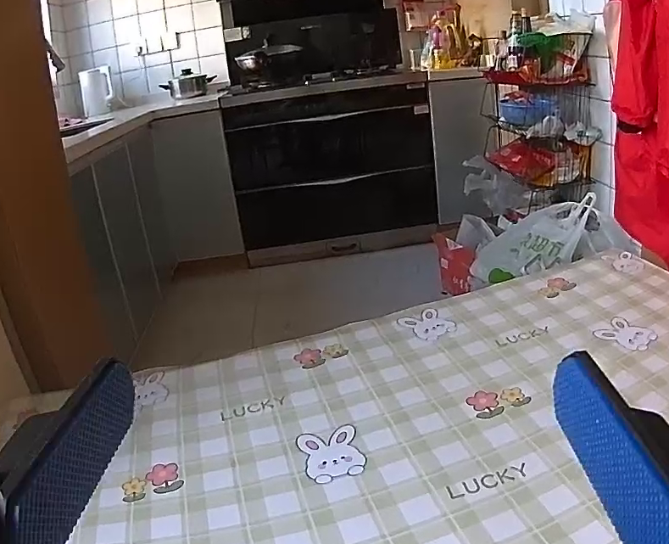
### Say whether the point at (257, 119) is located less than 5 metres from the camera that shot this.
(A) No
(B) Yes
B

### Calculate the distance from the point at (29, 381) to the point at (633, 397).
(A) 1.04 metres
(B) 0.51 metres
A

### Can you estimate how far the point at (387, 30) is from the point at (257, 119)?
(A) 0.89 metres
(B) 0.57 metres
A

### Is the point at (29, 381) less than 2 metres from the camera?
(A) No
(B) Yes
B

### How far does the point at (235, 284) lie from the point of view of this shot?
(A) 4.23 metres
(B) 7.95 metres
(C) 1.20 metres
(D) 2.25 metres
D

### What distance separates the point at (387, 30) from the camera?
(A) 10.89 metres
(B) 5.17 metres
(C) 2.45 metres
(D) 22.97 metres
C

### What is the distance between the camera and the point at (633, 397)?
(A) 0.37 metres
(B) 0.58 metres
B

